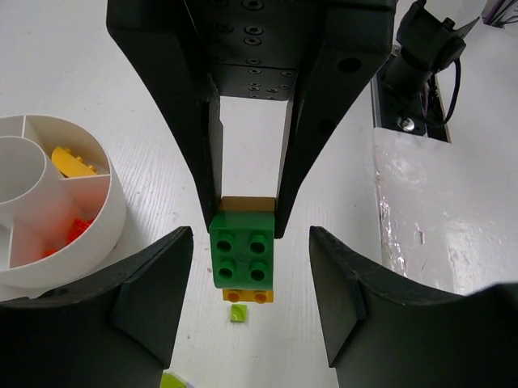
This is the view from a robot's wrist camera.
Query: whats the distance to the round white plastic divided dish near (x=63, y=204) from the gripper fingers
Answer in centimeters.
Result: 21.7
